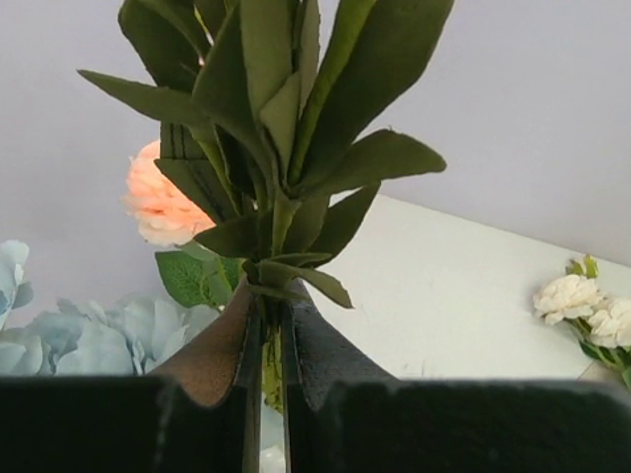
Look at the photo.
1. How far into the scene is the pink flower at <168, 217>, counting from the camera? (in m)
The depth is 0.259m.
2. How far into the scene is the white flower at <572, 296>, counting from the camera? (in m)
The depth is 0.554m.
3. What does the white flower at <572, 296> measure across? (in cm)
The white flower at <572, 296>: about 4.6cm.
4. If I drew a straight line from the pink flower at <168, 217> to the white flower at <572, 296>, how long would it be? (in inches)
18.9in or so.
